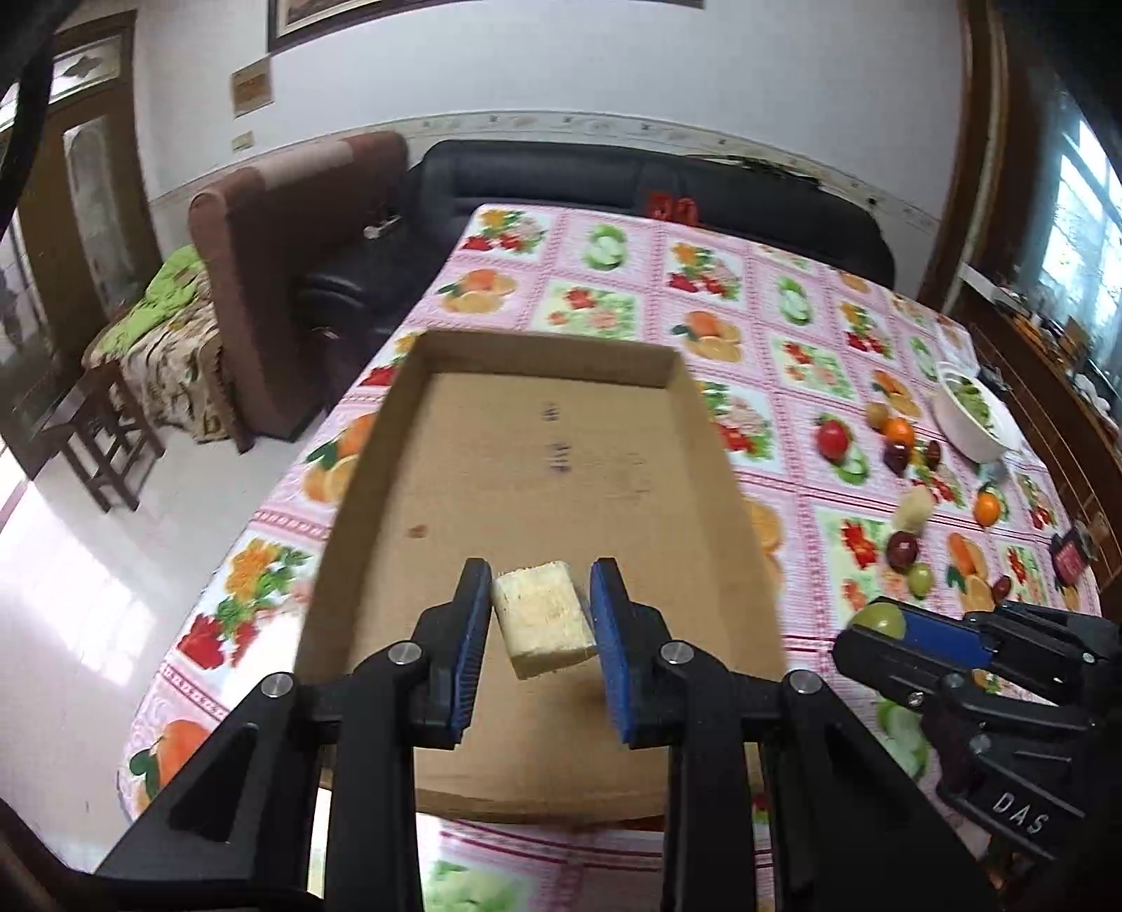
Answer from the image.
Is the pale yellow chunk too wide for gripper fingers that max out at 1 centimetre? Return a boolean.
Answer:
true
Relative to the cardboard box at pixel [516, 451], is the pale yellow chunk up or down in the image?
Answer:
down
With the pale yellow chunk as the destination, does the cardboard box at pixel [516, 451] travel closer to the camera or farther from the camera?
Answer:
closer
